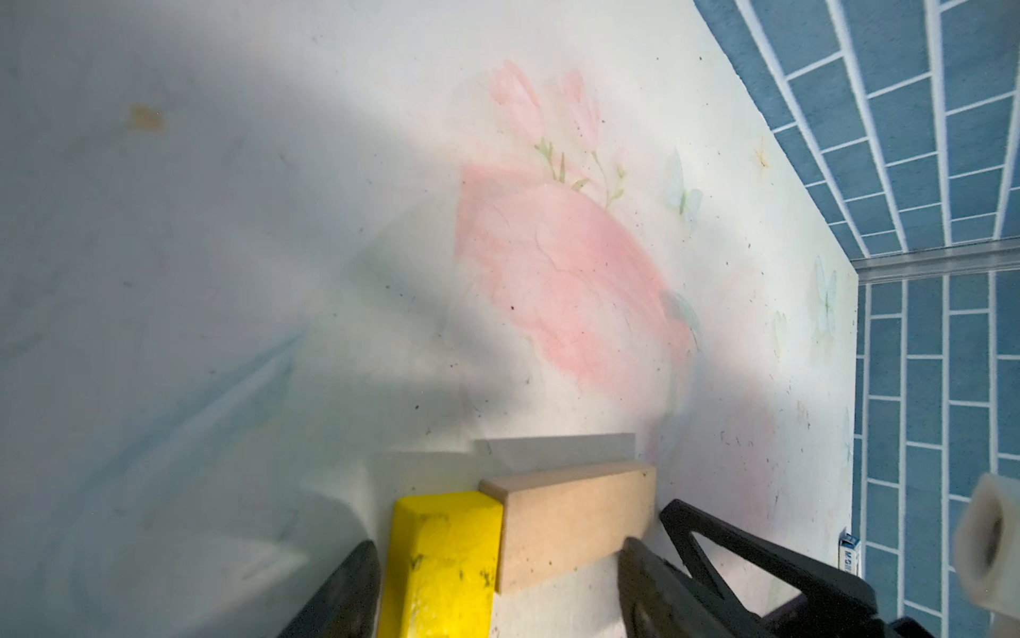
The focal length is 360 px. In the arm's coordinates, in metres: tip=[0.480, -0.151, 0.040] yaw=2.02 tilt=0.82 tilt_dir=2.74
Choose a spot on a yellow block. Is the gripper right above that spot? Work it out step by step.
Yellow block: at (442, 564)
Going straight down, the gripper lands at: (475, 529)
Error right in the image: about -0.010 m
Error up in the image: about -0.006 m
Image right, in the arm's axes = (cos(yaw), sin(yaw)) = (cos(2.02), sin(2.02)) = (-0.434, 0.901)
Image up, in the arm's axes = (-sin(yaw), cos(yaw)) = (-0.901, -0.434)
Move = error right * image right + error up * image up = -0.010 * (-0.434, 0.901) + (-0.006) * (-0.901, -0.434) = (0.010, -0.006) m
Target = tip + move = (0.480, -0.151) + (0.010, -0.006) = (0.490, -0.157) m
Length of the move = sqrt(0.010^2 + (-0.006)^2) = 0.012 m
Lined up (within 0.02 m)? 0.012 < 0.02, so yes
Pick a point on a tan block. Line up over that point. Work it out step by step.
Tan block: at (575, 519)
Going straight down, the gripper lands at: (475, 529)
Error right in the image: about 0.044 m
Error up in the image: about -0.009 m, after correcting for the viewing angle (in raw pixels, the point is above the landing spot)
Image right, in the arm's axes = (cos(yaw), sin(yaw)) = (cos(2.02), sin(2.02)) = (-0.434, 0.901)
Image up, in the arm's axes = (-sin(yaw), cos(yaw)) = (-0.901, -0.434)
Move = error right * image right + error up * image up = 0.044 * (-0.434, 0.901) + (-0.009) * (-0.901, -0.434) = (-0.011, 0.044) m
Target = tip + move = (0.480, -0.151) + (-0.011, 0.044) = (0.469, -0.107) m
Length of the move = sqrt((-0.011)^2 + 0.044^2) = 0.045 m
Lined up before moving (within 0.02 m)? 0.045 >= 0.02, so no
